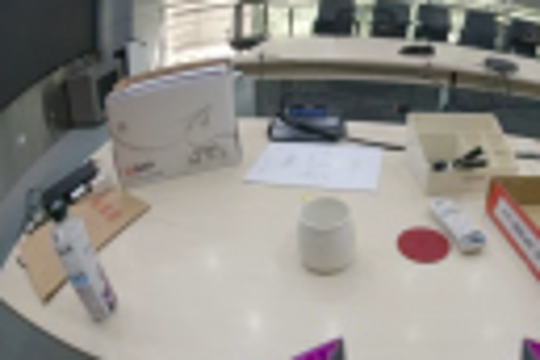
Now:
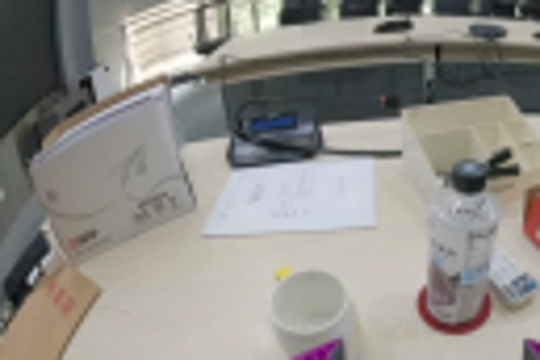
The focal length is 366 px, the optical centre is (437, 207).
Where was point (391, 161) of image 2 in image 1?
[396, 153]
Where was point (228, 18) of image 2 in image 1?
[265, 18]
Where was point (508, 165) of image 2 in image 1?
[478, 159]
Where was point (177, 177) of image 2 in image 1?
[231, 136]
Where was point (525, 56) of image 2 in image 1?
[530, 92]
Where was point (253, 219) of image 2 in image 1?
[285, 175]
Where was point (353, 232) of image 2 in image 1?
[359, 193]
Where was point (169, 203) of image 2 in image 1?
[219, 154]
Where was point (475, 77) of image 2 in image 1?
[484, 105]
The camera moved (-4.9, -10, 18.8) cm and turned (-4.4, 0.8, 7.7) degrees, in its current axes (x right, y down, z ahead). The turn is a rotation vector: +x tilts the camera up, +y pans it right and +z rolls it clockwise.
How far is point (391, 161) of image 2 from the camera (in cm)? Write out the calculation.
Same point in image 1: (396, 153)
Lens distortion: small
With the camera's turn undone = (396, 153) rotated by (4.4, -0.8, -7.7) degrees = (381, 130)
Parallax in y = 130 - 161 = -31 px
Pixels from centre = 130 - 207 = -77 px
Depth = (focal length * move down - pixels from centre * move ahead) / parallax = (366 * (-10) - (-77) * 18.8) / (-31) = (-3660 - (-1447.6)) / (-31) = -2212.4 / (-31) = 71.4 cm
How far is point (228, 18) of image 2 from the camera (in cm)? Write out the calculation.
Same point in image 1: (265, 18)
Lens distortion: too large to triangulate
Depth ~ 366.0 cm
